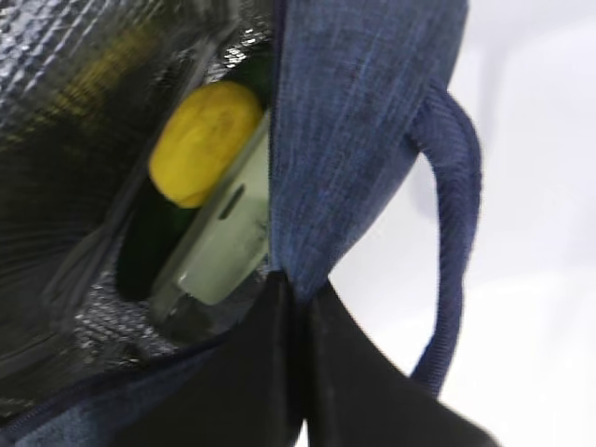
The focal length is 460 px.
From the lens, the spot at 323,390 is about 69 millimetres away.
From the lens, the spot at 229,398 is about 66 millimetres away.
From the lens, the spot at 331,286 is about 107 millimetres away.
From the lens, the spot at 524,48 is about 301 millimetres away.
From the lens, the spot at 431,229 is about 308 millimetres away.
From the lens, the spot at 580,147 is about 290 millimetres away.
